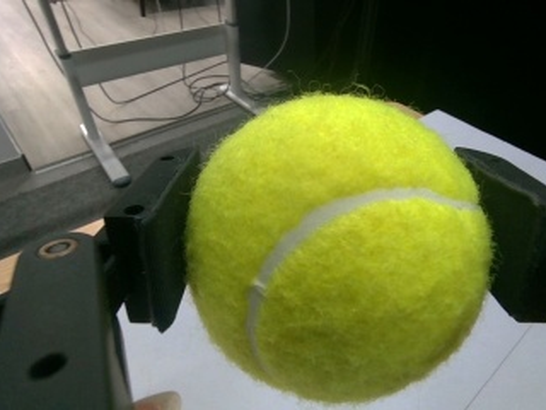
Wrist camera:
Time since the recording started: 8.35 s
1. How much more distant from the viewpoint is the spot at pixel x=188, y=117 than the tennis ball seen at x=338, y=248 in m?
1.97 m.
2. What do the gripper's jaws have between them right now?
A yellow tennis ball
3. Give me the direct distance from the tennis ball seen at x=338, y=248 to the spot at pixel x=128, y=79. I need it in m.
2.60 m.
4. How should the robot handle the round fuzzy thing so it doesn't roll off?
Keep a steady, centred grip on both sides and set it down gently before letting go.
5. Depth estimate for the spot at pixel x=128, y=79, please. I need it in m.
2.38 m.
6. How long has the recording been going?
The recording has been going for 8.35 seconds.
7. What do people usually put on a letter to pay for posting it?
A postage stamp
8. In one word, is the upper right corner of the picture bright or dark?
Dark
